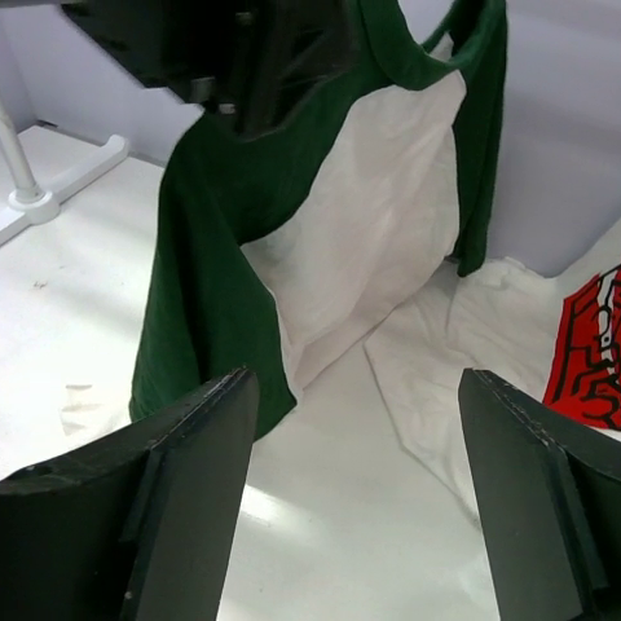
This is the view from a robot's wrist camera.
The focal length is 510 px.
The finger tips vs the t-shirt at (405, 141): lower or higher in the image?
lower
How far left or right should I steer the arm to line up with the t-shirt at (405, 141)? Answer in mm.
36 to the right
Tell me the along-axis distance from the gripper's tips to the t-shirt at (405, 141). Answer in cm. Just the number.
28
